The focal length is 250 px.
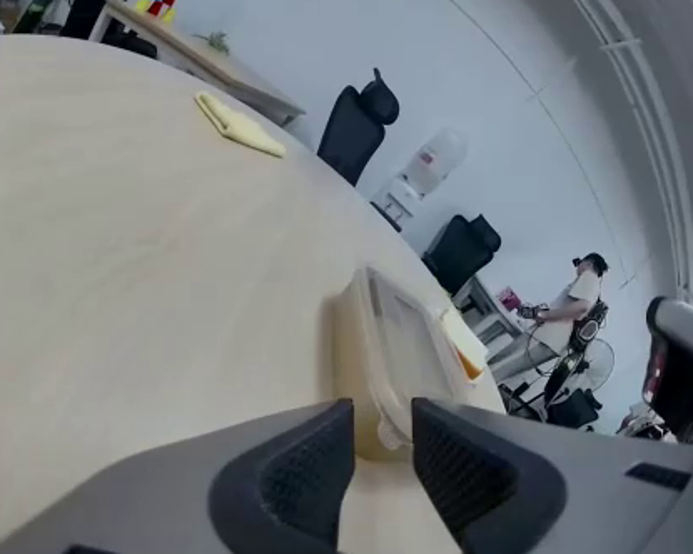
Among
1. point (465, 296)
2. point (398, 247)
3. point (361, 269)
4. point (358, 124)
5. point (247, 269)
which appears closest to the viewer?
point (247, 269)

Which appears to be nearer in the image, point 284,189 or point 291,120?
point 284,189

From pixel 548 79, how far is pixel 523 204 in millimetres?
1055

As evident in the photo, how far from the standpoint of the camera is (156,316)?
0.12 meters

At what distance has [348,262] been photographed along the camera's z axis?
13.43 inches

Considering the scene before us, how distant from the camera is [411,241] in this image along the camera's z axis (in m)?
2.00

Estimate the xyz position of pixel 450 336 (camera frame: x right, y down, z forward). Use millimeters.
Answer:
(139, 81, 318)

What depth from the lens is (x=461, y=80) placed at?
4.676 ft

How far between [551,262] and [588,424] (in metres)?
2.38

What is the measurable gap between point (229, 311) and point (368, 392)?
0.10 m

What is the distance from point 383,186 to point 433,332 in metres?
1.77

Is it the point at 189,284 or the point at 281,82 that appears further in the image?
the point at 281,82

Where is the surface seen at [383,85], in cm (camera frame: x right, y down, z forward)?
(14.7, -87.3, 98.2)

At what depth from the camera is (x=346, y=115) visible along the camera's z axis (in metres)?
0.97

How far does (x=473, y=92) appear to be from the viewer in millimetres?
1449

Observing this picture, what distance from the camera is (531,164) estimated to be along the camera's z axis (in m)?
1.60

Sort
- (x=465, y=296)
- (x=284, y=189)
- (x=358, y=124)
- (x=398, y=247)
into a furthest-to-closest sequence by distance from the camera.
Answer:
(x=465, y=296), (x=358, y=124), (x=398, y=247), (x=284, y=189)

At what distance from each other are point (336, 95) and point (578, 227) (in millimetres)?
2368

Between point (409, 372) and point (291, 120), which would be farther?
point (291, 120)

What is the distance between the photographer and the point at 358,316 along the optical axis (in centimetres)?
18.4

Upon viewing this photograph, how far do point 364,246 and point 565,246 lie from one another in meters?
2.45

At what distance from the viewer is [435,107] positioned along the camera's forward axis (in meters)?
1.54

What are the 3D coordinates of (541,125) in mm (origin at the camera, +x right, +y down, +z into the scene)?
(1488, -1204, 1454)
